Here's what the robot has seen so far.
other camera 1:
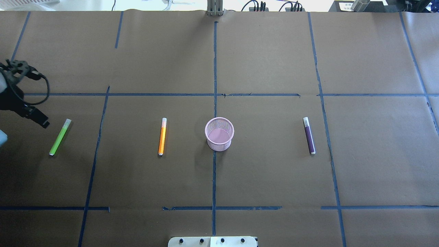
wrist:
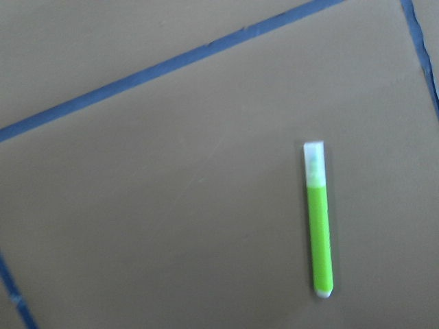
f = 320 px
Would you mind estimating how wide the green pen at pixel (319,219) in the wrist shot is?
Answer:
16 mm
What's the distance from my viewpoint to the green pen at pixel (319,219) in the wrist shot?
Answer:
263 mm
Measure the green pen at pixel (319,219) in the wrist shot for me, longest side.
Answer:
133 mm
